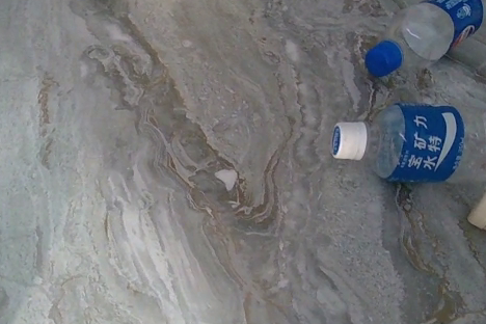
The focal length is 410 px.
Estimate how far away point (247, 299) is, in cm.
30.8
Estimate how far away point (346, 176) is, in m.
0.359
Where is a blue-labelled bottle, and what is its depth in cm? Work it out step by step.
Location: (415, 141)
Opposite edges: (427, 180), (430, 105)
Size in pixels = sqrt((430 - 427)^2 + (180 - 105)^2) = 75 px
Physical size: about 5.9 cm
Depth = focal length * physical size / size in pixels = 410 * 5.9 / 75 = 32.3 cm
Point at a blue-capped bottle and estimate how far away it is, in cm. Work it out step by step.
Location: (429, 27)
Opposite edges: (365, 64), (481, 2)
Size in pixels = sqrt((481 - 365)^2 + (64 - 2)^2) = 132 px
Physical size: about 12.1 cm
Depth = focal length * physical size / size in pixels = 410 * 12.1 / 132 = 37.6 cm
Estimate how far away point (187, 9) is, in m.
0.472
